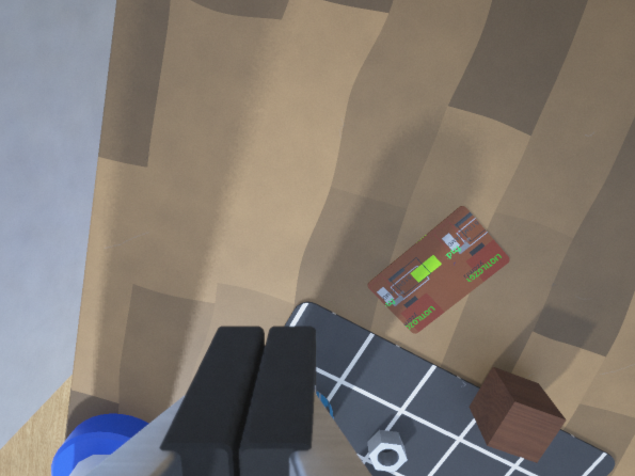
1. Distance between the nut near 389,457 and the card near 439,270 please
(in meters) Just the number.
0.158
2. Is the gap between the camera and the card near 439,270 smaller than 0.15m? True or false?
False.
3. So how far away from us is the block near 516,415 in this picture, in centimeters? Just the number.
27.8
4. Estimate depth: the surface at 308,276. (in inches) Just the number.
11.7
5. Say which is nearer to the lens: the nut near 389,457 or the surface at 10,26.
nut near 389,457
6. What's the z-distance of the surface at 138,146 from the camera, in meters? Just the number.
0.272
